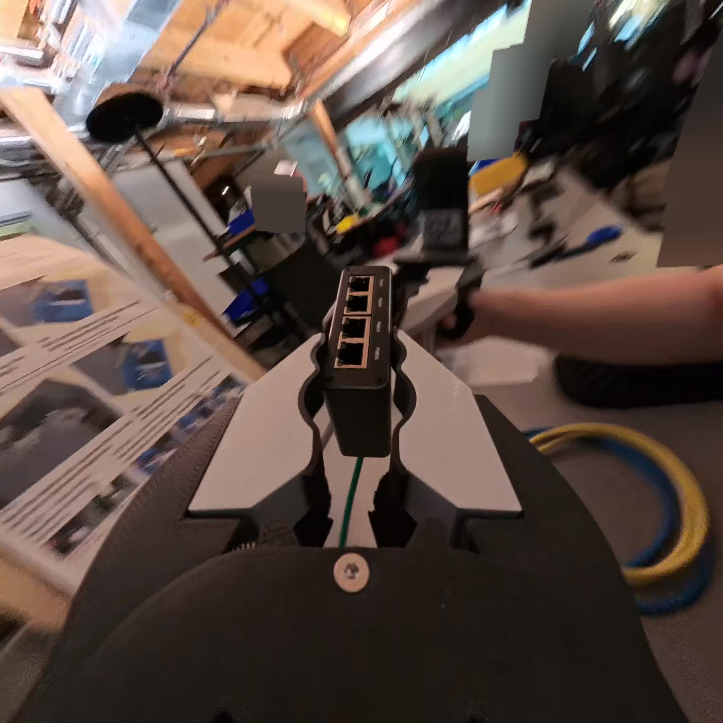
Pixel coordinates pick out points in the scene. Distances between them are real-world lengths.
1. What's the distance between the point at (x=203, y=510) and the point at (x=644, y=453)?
15.0 inches
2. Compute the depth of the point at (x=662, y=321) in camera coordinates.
11.3 inches
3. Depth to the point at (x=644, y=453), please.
11.4 inches
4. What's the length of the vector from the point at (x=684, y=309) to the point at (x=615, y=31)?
70.3 inches
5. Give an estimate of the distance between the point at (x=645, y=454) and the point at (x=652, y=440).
0.9 inches
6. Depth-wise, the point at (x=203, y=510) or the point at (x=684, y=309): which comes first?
The point at (x=203, y=510)
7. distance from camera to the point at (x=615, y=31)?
49.1 inches
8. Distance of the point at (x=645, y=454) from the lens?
11.4 inches
